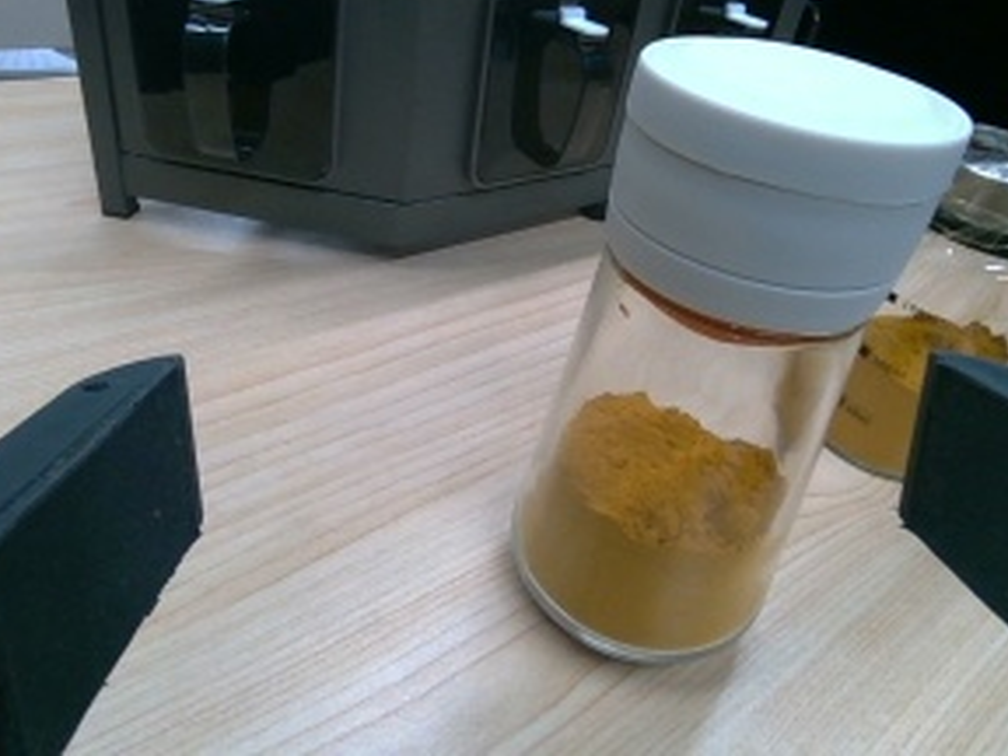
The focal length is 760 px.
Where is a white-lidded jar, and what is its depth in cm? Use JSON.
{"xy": [705, 351], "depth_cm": 16.0}
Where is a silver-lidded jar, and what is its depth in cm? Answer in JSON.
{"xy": [981, 267], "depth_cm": 24.4}
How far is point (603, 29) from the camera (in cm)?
33.6
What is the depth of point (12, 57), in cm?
146.0
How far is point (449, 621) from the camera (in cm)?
20.7
